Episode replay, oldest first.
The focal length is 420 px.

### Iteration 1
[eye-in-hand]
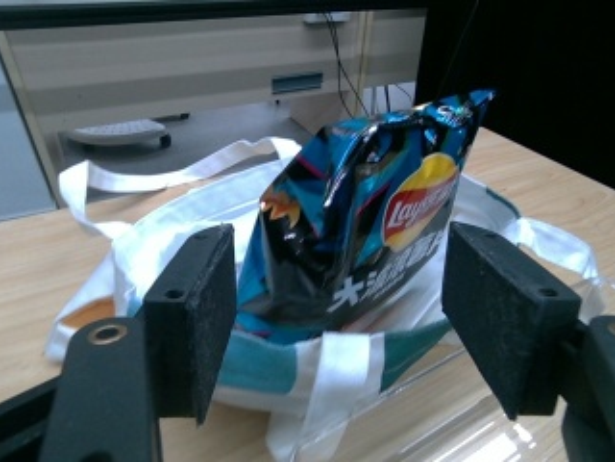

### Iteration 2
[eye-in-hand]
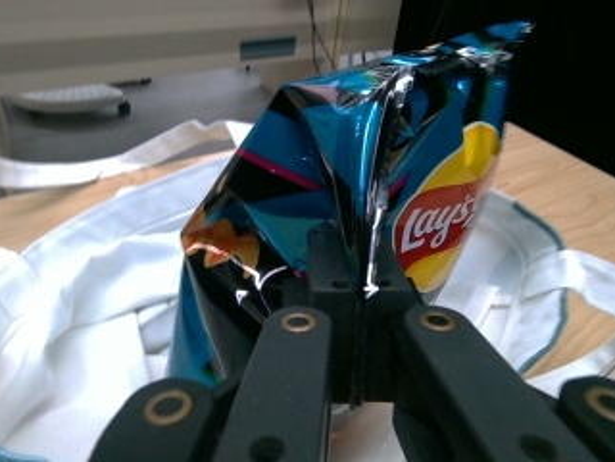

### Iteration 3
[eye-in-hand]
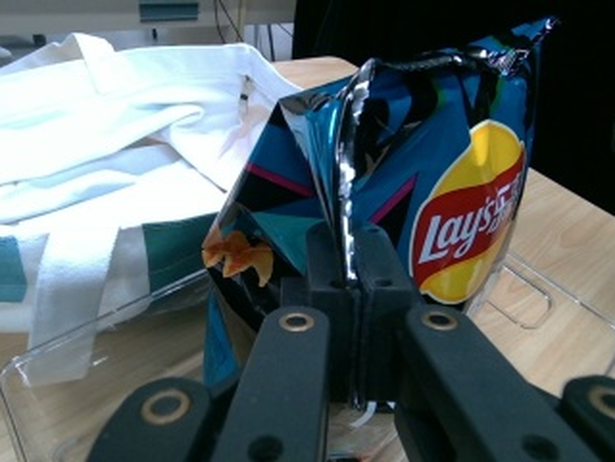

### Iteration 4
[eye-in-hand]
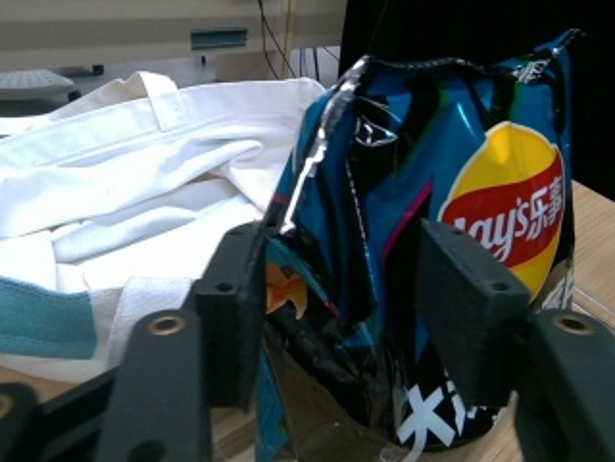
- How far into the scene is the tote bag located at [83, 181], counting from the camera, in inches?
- ~12.3 inches
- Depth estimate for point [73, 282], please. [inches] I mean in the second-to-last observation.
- ~6.2 inches
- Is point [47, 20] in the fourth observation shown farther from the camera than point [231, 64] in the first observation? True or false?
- false
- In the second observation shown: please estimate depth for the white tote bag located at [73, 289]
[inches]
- ~9.1 inches
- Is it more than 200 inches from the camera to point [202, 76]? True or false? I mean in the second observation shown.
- false
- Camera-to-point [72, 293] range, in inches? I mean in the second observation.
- ~9.0 inches
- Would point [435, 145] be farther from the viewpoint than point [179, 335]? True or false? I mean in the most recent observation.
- true
